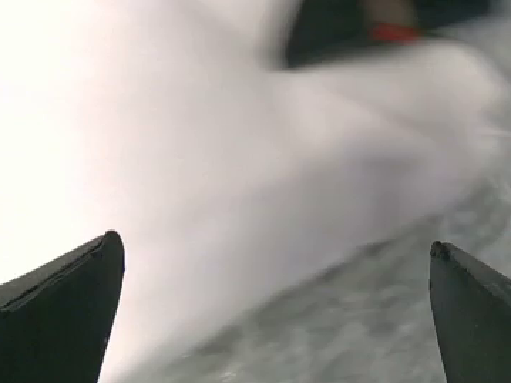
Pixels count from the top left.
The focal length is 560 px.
Q: For the cream-white cloth at x=66, y=24, what's the left/right correction for the gripper, in inches?
A: left 4.1
Q: Along the gripper's forward direction, how far do the fingertips have left to the cream-white cloth at x=66, y=24, in inches?
A: 5.5
